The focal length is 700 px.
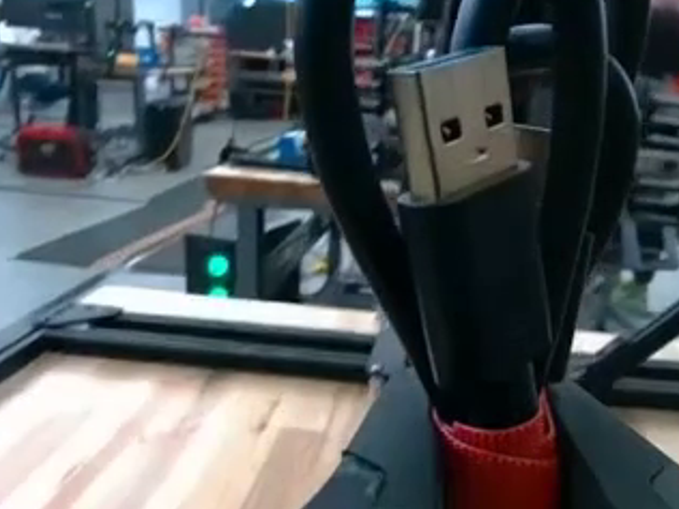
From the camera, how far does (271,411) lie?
0.58 meters

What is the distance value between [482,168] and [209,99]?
223.04 inches

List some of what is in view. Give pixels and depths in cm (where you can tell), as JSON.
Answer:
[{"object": "plug", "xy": [456, 123], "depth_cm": 8.2}, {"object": "red band", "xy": [501, 488]}]

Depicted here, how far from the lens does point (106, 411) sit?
57.3 cm

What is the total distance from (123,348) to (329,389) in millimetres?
197

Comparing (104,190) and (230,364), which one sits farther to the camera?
(104,190)

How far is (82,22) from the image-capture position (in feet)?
17.26

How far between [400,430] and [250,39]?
5446 millimetres

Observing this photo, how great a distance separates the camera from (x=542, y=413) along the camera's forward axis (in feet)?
0.28

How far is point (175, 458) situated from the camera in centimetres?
50.9

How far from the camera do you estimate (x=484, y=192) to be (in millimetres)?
81

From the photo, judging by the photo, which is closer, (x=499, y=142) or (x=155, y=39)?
(x=499, y=142)

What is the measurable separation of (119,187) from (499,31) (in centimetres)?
537.7

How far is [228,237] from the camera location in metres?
2.31

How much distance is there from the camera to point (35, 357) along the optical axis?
26.06 inches

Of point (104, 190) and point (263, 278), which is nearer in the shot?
point (263, 278)

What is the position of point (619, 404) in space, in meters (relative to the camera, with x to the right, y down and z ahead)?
(0.250, 0.134, 0.587)

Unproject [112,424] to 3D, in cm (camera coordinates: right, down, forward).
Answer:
(-17.0, 13.0, 55.5)
